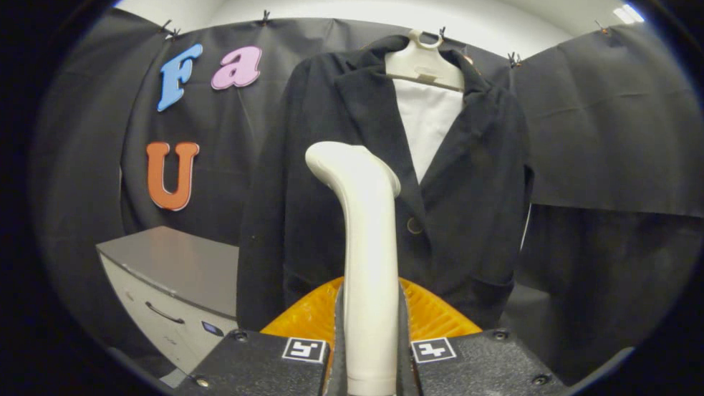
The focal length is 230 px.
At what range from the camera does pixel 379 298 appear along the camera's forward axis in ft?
0.329

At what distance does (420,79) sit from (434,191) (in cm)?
19.8

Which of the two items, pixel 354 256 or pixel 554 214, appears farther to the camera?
pixel 554 214

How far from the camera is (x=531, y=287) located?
679 millimetres

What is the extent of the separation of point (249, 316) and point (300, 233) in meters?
0.156

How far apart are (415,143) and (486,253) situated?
0.643ft

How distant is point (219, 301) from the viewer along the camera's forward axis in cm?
30.1

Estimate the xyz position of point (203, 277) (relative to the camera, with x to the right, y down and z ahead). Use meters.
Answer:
(-0.301, 0.185, 0.363)

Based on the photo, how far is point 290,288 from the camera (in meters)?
0.244

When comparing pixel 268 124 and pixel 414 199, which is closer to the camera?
pixel 414 199

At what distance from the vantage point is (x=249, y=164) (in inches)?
28.26

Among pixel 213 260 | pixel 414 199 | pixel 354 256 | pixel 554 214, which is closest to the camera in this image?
pixel 354 256

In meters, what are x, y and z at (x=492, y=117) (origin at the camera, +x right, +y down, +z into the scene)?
(0.203, -0.135, 0.272)

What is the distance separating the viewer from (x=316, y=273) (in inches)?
9.73

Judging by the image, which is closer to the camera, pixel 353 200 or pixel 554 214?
pixel 353 200

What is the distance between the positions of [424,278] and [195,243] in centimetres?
56.8

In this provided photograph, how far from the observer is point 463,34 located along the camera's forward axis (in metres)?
0.711

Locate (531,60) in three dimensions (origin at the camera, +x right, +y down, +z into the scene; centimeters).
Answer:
(74.8, -66.8, 56.3)

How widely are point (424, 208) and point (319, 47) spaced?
0.814 m

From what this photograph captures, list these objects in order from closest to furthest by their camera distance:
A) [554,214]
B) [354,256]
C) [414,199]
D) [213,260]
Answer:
[354,256] < [414,199] < [213,260] < [554,214]

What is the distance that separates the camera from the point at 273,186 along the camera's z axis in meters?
0.267

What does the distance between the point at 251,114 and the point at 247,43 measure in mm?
396

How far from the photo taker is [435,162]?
0.269m
